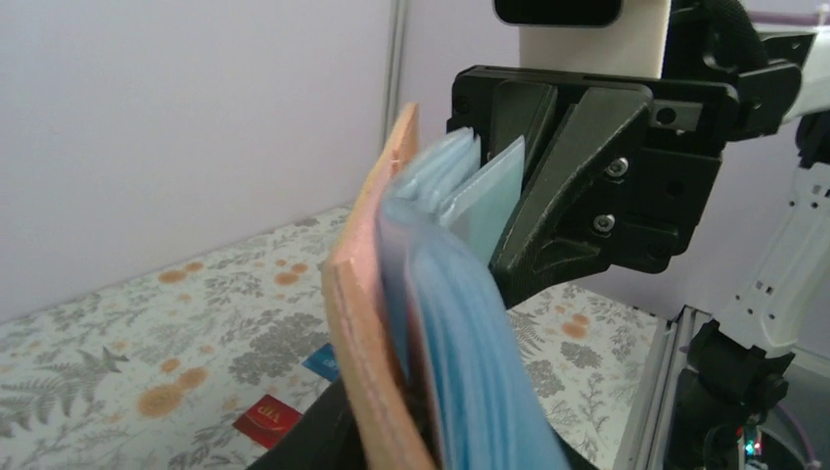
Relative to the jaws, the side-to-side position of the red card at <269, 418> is 17.0 centimeters to the left.
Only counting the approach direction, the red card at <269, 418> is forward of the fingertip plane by 26.7 centimeters.
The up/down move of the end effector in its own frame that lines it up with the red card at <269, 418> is 31.5 centimeters down.
